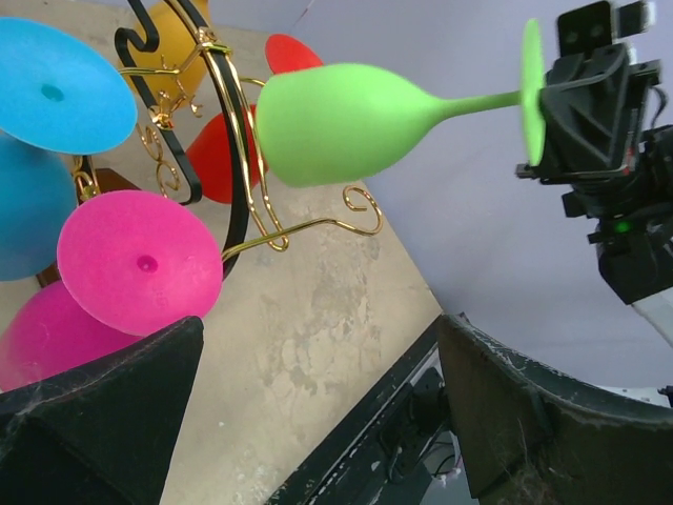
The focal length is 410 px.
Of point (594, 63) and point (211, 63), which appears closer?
point (211, 63)

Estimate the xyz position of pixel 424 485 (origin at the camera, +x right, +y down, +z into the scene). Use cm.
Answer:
(12.1, 33.6, 59.4)

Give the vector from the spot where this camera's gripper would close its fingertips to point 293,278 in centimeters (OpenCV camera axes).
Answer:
(-6.4, 0.9, 47.0)

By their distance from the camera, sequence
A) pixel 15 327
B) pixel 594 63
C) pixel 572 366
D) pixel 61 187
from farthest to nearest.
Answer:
pixel 572 366, pixel 594 63, pixel 61 187, pixel 15 327

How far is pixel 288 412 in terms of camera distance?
51.0 cm

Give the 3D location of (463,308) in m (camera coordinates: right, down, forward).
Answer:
(0.260, 0.113, 0.873)

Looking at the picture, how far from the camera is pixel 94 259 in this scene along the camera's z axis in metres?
0.177

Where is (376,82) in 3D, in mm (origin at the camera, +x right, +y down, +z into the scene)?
(21, -104, 245)

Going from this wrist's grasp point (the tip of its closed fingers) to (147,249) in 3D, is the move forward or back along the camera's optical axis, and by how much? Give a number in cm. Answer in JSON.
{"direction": "forward", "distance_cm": 4.9}

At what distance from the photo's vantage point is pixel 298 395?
0.532 meters

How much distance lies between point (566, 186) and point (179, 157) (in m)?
0.633

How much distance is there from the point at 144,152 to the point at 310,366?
36.5cm

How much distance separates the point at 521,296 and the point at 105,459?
81.5 cm

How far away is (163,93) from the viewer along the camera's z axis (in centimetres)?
30.5

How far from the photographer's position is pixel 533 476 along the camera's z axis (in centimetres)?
7.7

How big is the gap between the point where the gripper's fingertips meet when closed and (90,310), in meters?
0.097

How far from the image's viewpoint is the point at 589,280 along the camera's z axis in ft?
2.342

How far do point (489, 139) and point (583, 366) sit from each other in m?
0.464

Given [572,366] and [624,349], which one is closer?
[624,349]

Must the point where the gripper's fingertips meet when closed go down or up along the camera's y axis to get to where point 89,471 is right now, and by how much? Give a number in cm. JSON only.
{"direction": "down", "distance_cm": 1.8}

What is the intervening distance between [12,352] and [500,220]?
739 mm

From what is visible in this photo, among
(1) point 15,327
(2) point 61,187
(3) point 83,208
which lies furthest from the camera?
(2) point 61,187

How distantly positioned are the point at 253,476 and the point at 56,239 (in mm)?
322

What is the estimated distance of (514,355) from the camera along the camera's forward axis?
10.2cm

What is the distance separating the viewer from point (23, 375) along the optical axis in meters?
0.238

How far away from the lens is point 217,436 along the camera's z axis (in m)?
0.441

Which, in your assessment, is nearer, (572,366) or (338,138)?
(338,138)
